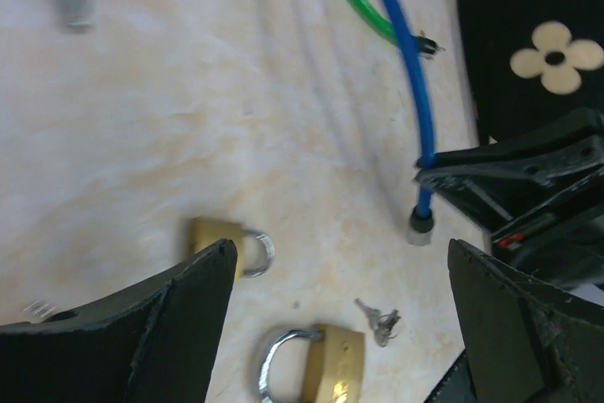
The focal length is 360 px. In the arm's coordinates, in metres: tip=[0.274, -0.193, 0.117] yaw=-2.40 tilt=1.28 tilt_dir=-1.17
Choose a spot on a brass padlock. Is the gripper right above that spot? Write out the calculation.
Brass padlock: at (336, 352)
Going straight down, the gripper lands at: (211, 263)
Offset right in the picture ≈ 0.101 m
Offset up in the picture ≈ -0.059 m
Picture right, in the arm's axes = (cos(yaw), sin(yaw)) = (cos(-2.40), sin(-2.40)) = (-0.737, -0.675)
Picture up, in the arm's axes = (-sin(yaw), cos(yaw)) = (0.675, -0.737)
Move = offset right · picture right + offset up · picture up = 0.101 · (-0.737, -0.675) + (-0.059) · (0.675, -0.737) = (-0.114, -0.025) m
Target = tip + move = (0.274, -0.193) + (-0.114, -0.025) = (0.160, -0.218) m
Distance to move = √((-0.114)² + (-0.025)²) = 0.117 m
Lined up (within 0.02 m)? 0.117 ≥ 0.02, so no
